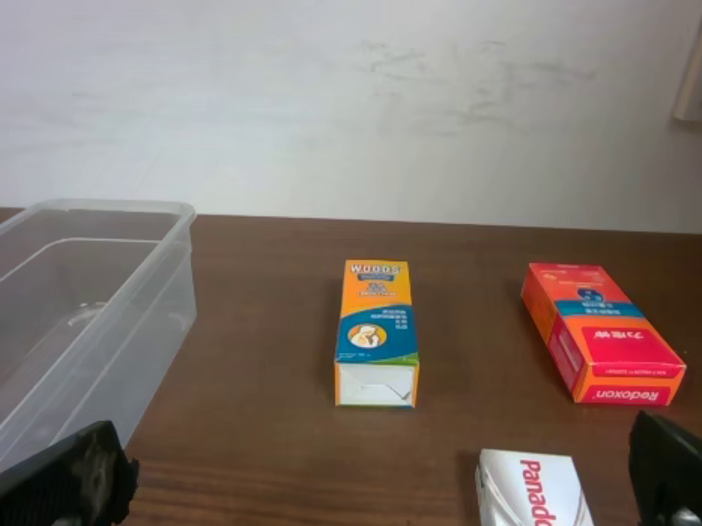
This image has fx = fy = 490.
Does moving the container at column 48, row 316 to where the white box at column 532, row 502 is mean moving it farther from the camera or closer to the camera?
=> Closer
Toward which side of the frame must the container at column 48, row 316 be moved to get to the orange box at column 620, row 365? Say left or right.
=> Right
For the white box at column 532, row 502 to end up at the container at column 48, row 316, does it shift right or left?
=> Left
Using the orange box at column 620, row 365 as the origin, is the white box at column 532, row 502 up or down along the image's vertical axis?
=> Down
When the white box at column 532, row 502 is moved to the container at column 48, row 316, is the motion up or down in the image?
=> Up
